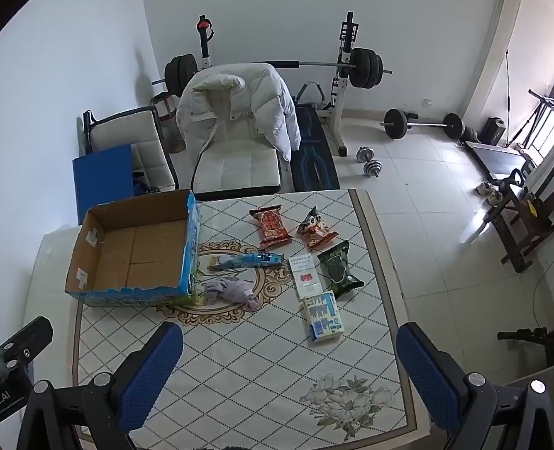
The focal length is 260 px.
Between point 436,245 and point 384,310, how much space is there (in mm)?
1199

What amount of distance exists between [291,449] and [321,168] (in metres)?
1.511

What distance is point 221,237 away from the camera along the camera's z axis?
25.03 inches

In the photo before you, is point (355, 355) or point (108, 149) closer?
point (355, 355)

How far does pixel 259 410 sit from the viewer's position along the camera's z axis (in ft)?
1.313

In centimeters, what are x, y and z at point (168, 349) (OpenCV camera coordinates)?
(-4.9, 5.4, 9.7)

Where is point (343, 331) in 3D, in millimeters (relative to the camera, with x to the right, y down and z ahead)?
(130, 206, 455)

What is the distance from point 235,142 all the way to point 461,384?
55.05 inches

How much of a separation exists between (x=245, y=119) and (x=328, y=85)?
3.674 ft

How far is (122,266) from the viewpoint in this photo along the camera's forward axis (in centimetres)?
58.3

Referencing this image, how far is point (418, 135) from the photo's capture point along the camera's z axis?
2140 millimetres

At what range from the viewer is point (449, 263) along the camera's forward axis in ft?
4.395

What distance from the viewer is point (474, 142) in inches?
81.18

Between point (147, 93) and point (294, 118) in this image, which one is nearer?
point (294, 118)

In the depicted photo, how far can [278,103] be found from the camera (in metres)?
1.137

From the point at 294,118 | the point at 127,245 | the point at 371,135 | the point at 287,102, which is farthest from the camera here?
the point at 371,135

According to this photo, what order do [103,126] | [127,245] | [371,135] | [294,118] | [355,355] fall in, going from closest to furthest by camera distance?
[355,355] < [127,245] < [103,126] < [294,118] < [371,135]

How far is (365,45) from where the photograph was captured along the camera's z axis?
5.347ft

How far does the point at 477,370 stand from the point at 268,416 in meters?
1.341

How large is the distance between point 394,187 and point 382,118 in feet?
3.199

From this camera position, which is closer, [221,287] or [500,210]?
[221,287]

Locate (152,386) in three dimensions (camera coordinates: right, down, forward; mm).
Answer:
(-51, 63, 78)

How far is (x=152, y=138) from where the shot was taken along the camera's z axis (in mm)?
977
